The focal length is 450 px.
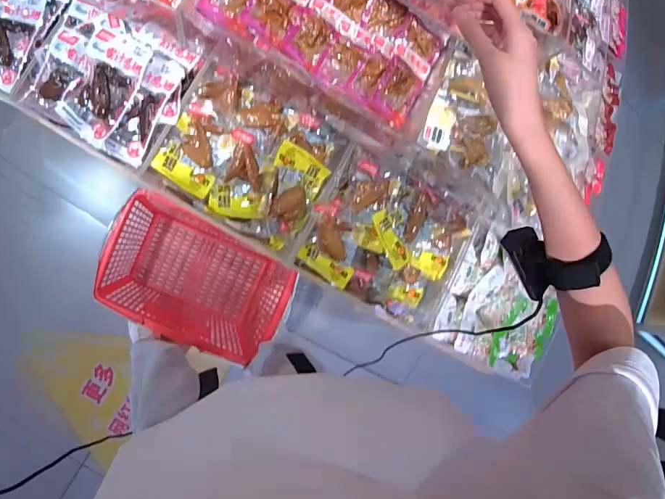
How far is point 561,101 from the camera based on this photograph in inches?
26.40

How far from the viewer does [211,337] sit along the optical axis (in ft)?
3.912

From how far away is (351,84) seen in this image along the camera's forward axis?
0.587 metres

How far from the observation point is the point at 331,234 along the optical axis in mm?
703

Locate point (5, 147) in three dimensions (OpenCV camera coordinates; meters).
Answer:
(-1.041, -0.306, 1.128)

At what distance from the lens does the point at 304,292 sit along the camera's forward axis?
1.442 metres

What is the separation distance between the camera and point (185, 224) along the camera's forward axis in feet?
4.428

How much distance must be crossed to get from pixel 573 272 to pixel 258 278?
1144 millimetres

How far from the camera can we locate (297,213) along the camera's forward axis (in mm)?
715

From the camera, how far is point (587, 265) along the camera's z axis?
33.1 cm

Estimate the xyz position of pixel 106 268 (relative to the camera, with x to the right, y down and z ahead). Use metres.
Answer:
(-0.577, 0.062, 1.051)

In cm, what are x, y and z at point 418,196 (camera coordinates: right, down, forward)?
(14.7, -8.4, 74.3)

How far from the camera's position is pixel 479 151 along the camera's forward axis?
2.055ft
